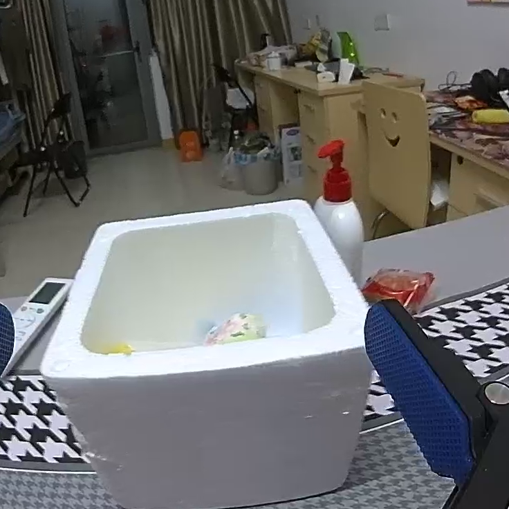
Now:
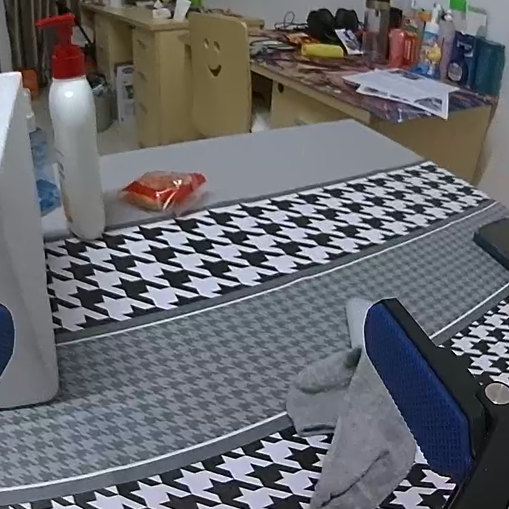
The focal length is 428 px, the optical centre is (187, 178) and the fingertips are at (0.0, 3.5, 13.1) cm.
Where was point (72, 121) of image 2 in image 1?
[348, 241]
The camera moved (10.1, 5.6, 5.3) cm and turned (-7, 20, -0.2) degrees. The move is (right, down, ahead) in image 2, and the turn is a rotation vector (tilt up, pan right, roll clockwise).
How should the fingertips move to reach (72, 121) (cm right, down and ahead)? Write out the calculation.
Same point in image 1: (348, 241)
Lens distortion: too large to triangulate
Depth by eye ≈ 33.1 cm
Right of the camera ≈ -9.2 cm
Down from the camera ≈ -4.6 cm
From the fingertips = (right, down, depth) - fingertips = (-9.2, -4.6, 33.1) - (0.0, 3.5, 13.1) = (-9.2, -8.1, 20.0) cm
If I closed now, would that point be between the fingertips? no
